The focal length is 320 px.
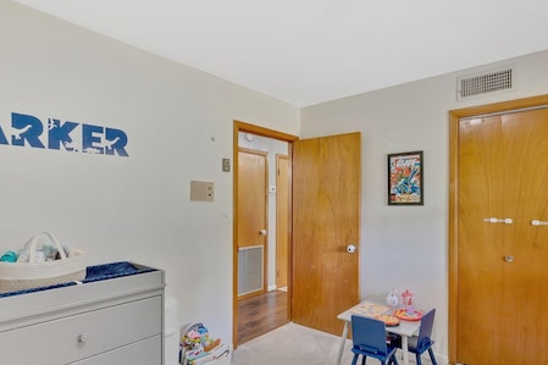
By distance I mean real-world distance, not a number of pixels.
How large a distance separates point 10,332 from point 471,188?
9.67 feet

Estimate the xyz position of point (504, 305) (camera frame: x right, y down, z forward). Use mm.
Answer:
(1747, 932, 2227)

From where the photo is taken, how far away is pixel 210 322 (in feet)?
8.91

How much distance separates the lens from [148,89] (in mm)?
2455

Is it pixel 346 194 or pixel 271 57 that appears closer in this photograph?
pixel 271 57

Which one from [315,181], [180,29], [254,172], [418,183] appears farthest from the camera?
[254,172]

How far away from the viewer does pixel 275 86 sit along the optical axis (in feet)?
9.98

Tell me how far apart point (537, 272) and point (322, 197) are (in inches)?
74.7

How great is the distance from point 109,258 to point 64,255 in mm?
460

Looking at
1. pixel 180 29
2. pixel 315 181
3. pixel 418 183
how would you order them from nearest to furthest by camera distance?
pixel 180 29 → pixel 418 183 → pixel 315 181

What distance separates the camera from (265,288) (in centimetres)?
470

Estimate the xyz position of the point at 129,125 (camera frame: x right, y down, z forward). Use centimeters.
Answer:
(-97, -38, 235)

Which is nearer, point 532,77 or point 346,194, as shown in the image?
point 532,77

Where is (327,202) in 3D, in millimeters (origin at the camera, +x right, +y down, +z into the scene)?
(570, 210, 3286)

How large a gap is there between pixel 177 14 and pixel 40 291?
1607 millimetres

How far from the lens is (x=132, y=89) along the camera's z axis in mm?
2376

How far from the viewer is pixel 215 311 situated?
2.75 metres

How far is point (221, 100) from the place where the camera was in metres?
2.89

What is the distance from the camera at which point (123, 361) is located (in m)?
1.77

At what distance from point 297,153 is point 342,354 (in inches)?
81.0

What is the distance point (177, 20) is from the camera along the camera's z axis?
2.05 metres

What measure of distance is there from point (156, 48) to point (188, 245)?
146 cm
